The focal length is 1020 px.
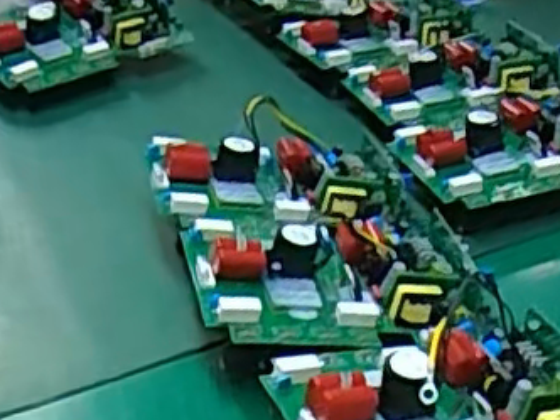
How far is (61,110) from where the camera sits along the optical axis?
0.879 meters

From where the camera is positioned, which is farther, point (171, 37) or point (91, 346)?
point (171, 37)

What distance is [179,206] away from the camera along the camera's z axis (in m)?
0.633

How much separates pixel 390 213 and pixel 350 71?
211mm

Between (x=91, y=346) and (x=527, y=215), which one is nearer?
(x=91, y=346)

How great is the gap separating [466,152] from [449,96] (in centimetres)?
12.4

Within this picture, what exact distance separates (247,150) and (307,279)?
0.127 metres

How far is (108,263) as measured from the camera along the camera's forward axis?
677 millimetres

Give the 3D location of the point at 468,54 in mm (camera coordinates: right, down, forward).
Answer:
(160, -132, 853)

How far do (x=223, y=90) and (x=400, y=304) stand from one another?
0.432m

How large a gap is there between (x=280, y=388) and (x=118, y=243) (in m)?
0.239

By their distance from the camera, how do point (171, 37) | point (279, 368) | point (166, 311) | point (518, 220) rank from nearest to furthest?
point (279, 368), point (166, 311), point (518, 220), point (171, 37)

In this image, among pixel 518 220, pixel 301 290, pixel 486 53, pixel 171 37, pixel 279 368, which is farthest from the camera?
pixel 171 37

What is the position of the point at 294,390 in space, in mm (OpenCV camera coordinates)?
(7, 86, 493)

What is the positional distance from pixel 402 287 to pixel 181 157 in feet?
0.597

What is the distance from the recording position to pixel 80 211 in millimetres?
738

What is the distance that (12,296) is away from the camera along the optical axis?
652mm

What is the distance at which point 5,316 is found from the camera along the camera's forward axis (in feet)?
2.079

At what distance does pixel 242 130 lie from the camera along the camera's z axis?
2.256 ft

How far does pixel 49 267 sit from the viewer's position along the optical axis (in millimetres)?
680

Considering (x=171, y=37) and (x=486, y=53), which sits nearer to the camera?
(x=486, y=53)

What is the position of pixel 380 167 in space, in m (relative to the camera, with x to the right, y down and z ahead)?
(0.071, -0.030, 0.719)

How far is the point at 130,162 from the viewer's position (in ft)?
2.591
